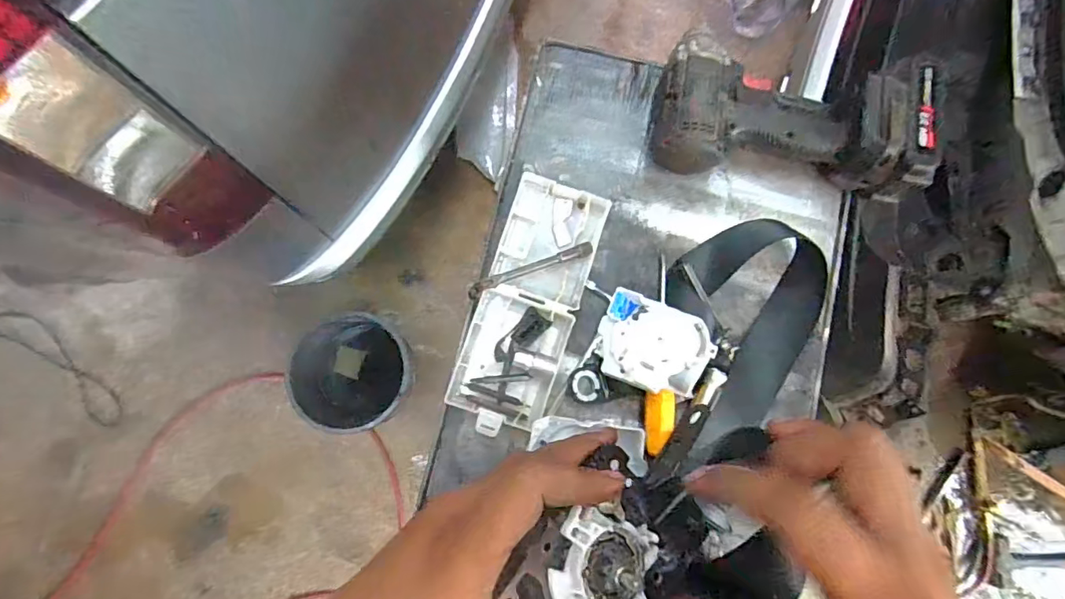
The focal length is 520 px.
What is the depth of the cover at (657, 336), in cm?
44.5
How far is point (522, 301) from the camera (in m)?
0.463
